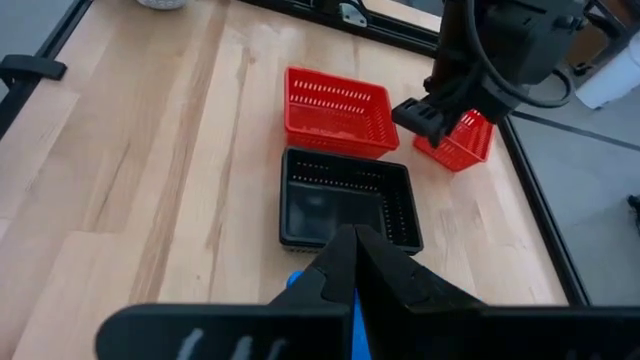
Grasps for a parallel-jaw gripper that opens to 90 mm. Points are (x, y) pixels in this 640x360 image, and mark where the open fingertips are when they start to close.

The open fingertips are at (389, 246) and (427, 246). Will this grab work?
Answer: No

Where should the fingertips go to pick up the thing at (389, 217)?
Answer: [[380, 232], [426, 251]]

